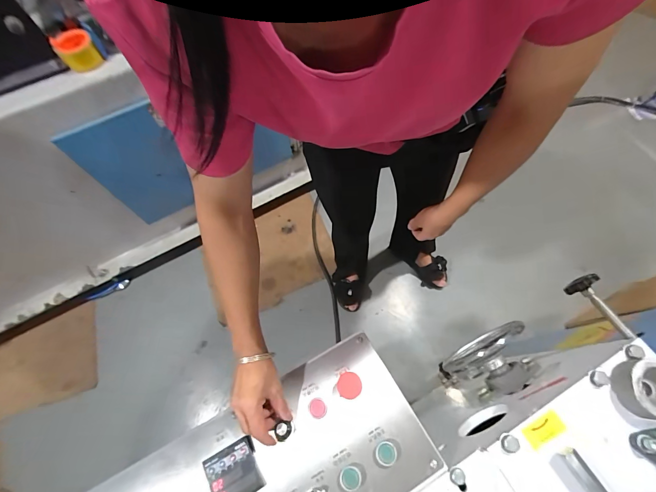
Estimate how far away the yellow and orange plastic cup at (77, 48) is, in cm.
73.6
